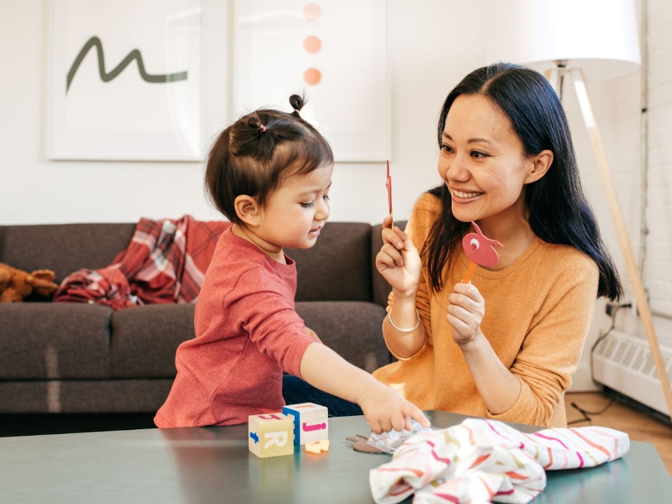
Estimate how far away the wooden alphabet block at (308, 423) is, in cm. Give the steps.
Edge pixels: (282, 412), (328, 412)
True size ~ 5.9 cm
Size in pixels = 328 - 282 = 46 px
Focal length ~ 720 px
Distance = focal length * true size / size in pixels = 720 * 5.9 / 46 = 92.3 cm
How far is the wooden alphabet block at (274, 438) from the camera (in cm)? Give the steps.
Edge pixels: (248, 435), (294, 435)
True size ~ 5.8 cm
Size in pixels = 294 - 248 = 46 px
Distance = focal length * true size / size in pixels = 720 * 5.8 / 46 = 90.8 cm
